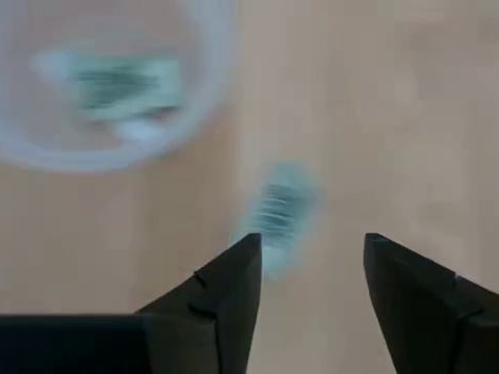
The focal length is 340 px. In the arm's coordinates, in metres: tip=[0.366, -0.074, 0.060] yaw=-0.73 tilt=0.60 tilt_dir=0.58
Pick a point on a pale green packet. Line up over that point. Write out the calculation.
Pale green packet: pixel (279, 216)
Going straight down, the gripper lands at: (277, 253)
Offset right in the picture: about 0.000 m
Offset up in the picture: about 0.019 m
Picture right, in the arm's axes = (cos(yaw), sin(yaw)) = (cos(-0.73), sin(-0.73)) = (0.745, -0.667)
Picture up, in the arm's axes = (-sin(yaw), cos(yaw)) = (0.667, 0.745)
Move = offset right * picture right + offset up * picture up = 0.000 * (0.745, -0.667) + 0.019 * (0.667, 0.745) = (0.013, 0.014) m
Goal = tip + move = (0.366, -0.074) + (0.013, 0.014) = (0.379, -0.060) m
Distance to move = sqrt(0.013^2 + 0.014^2) = 0.019 m
Lined up before moving (within 0.02 m)? 0.019 < 0.02, so yes
